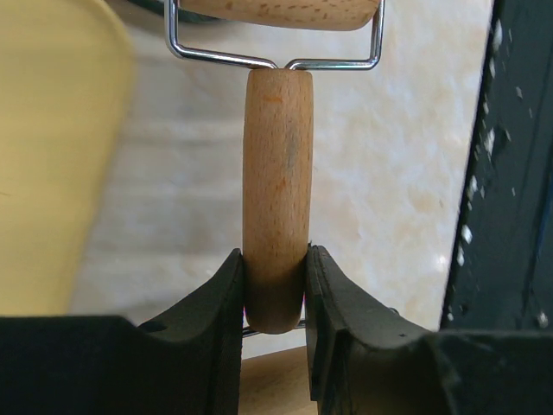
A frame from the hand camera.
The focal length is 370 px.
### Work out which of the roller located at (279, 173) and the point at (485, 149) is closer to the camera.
the roller located at (279, 173)

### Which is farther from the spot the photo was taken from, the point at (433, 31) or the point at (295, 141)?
the point at (433, 31)

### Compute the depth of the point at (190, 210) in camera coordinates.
approximately 21.6 cm

